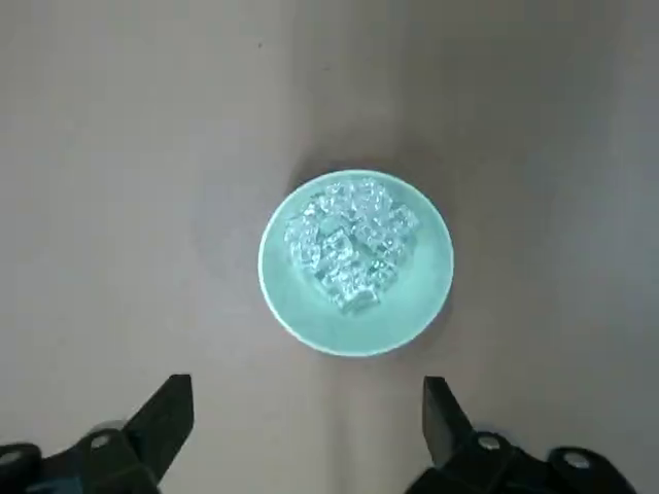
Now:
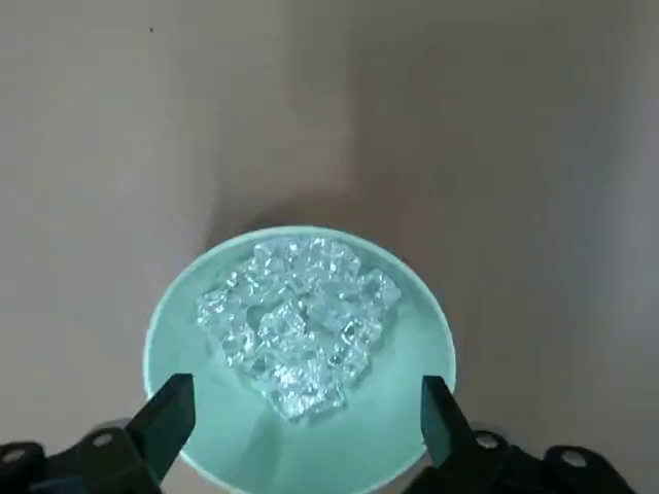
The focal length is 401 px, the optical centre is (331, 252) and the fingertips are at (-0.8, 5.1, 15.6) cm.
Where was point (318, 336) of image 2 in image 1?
[362, 252]
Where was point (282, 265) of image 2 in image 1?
[342, 200]
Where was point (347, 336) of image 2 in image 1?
[382, 251]
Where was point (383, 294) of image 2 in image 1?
[407, 223]
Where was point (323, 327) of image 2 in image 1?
[366, 245]
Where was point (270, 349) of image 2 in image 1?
[330, 260]
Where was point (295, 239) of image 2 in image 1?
[352, 181]
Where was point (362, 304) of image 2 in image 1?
[394, 228]
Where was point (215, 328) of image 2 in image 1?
[295, 244]
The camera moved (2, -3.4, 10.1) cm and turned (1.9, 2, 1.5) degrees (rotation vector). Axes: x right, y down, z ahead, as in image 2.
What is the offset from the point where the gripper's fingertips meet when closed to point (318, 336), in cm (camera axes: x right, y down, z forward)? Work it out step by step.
In image 1: (362, 252)
Lens distortion: small
With the camera's turn undone = (362, 252) rotated by (-1.9, -2, -1.5) degrees = (348, 265)
Parallax in y = 265 - 336 = -71 px
Pixels from centre = 265 - 252 = 13 px
Depth = (focal length × move down - pixels from centre × move ahead) / parallax = (401 × (-3.4) - 13 × 10.1) / (-71) = (-1363.4 - 131.3) / (-71) = -1494.7 / (-71) = 21.1 cm
Right of the camera = (x - centre x) × depth / focal length = (318 - 331) × 21.1 / 401 = -0.7 cm
Down from the camera = (y - centre y) × depth / focal length = (336 - 252) × 21.1 / 401 = 4.4 cm
From the fingertips = (right, down, depth) - fingertips = (-0.7, 4.4, 21.1) - (-0.8, 5.1, 15.6) = (0.1, -0.7, 5.5) cm
Between the fingers? no
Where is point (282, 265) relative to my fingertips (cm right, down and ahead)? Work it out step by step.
In image 1: (342, 200)
Lens distortion: small
With the camera's turn undone = (342, 200) rotated by (-1.9, -2, -1.5) degrees = (327, 213)
Parallax in y = 213 - 265 = -52 px
Pixels from centre = 213 - 252 = -39 px
Depth = (focal length × move down - pixels from centre × move ahead) / parallax = (401 × (-3.4) - (-39) × 10.1) / (-52) = (-1363.4 - (-393.9)) / (-52) = -969.5 / (-52) = 18.6 cm
Right of the camera = (x - centre x) × depth / focal length = (282 - 331) × 18.6 / 401 = -2.3 cm
Down from the camera = (y - centre y) × depth / focal length = (265 - 252) × 18.6 / 401 = 0.6 cm
From the fingertips = (right, down, depth) - fingertips = (-2.3, 0.6, 18.6) - (-0.8, 5.1, 15.6) = (-1.5, -4.5, 3.0) cm
Between the fingers? no
